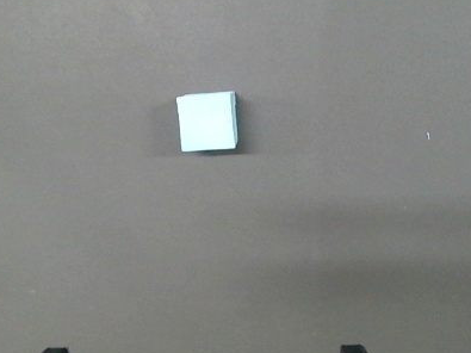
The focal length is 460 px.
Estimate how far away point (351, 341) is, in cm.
61.8
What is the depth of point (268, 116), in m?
0.551
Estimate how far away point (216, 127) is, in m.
0.511
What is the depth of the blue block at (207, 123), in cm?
50.1
